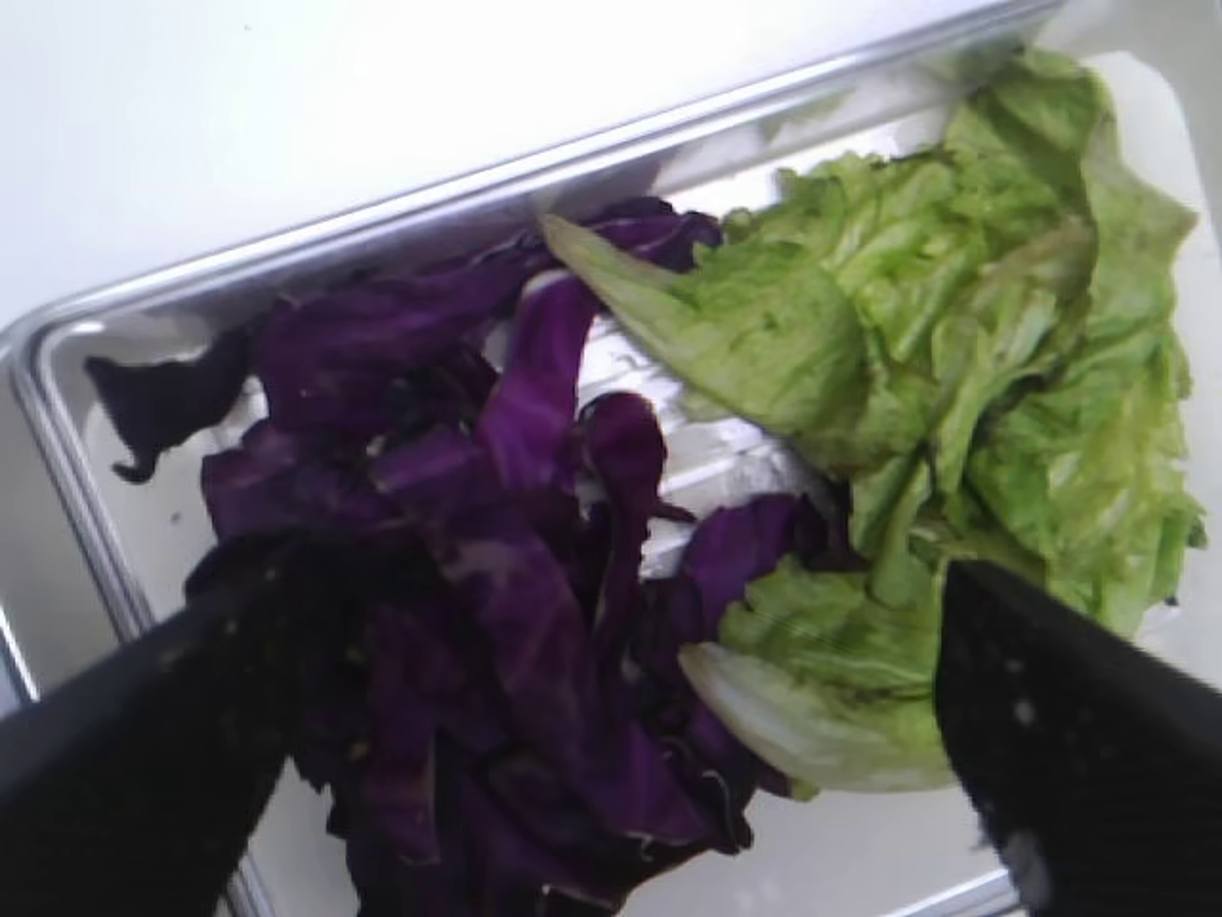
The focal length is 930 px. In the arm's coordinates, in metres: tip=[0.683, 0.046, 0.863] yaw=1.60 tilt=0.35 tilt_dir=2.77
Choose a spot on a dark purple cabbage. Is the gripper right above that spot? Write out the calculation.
Dark purple cabbage: pixel (478, 629)
Where the gripper would land: (579, 559)
Error right in the picture ≈ -0.018 m
Error up in the picture ≈ -0.007 m
Picture right, in the arm's axes = (cos(yaw), sin(yaw)) = (cos(1.60), sin(1.60)) = (-0.029, 1.000)
Picture up, in the arm's axes = (-sin(yaw), cos(yaw)) = (-1.000, -0.029)
Move = error right × picture right + error up × picture up = -0.018 × (-0.029, 1.000) + (-0.007) × (-1.000, -0.029) = (0.008, -0.018) m
Goal = tip + move = (0.683, 0.046) + (0.008, -0.018) = (0.691, 0.028) m
Distance to move = √(0.008² + (-0.018)²) = 0.01970 m
Lined up (within 0.02 m)? 0.01970 < 0.02, so yes
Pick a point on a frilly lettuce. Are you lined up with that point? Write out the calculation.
Frilly lettuce: pixel (957, 400)
Where the gripper would land: (579, 559)
Error right in the picture ≈ 0.065 m
Error up in the picture ≈ 0.029 m
Picture right, in the arm's axes = (cos(yaw), sin(yaw)) = (cos(1.60), sin(1.60)) = (-0.029, 1.000)
Picture up, in the arm's axes = (-sin(yaw), cos(yaw)) = (-1.000, -0.029)
Move = error right × picture right + error up × picture up = 0.065 × (-0.029, 1.000) + 0.029 × (-1.000, -0.029) = (-0.031, 0.064) m
Goal = tip + move = (0.683, 0.046) + (-0.031, 0.064) = (0.652, 0.110) m
Distance to move = √((-0.031)² + 0.064²) = 0.071 m
Lined up (within 0.02 m)? 0.071 ≥ 0.02, so no
